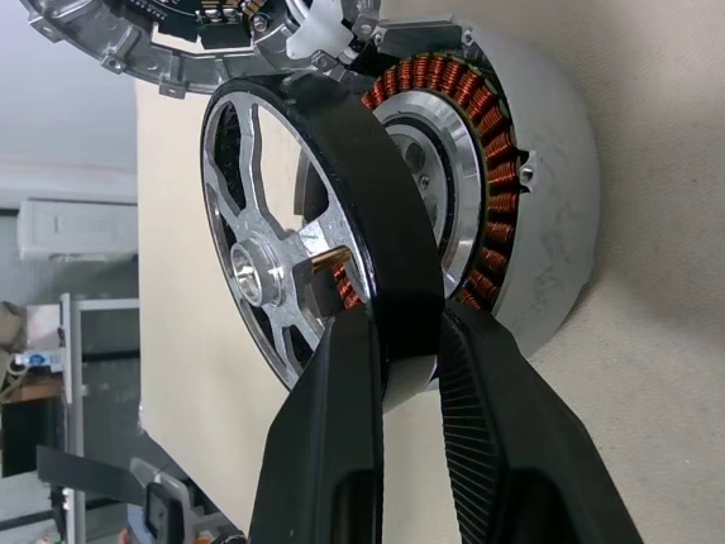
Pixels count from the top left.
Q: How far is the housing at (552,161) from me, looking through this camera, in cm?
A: It's 10 cm away.
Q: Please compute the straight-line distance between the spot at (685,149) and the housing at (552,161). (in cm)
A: 3 cm
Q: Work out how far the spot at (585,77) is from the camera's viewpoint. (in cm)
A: It's about 11 cm away.
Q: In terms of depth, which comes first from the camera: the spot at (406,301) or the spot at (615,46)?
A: The spot at (406,301) is closer.
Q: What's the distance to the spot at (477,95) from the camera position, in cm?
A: Estimated at 11 cm.
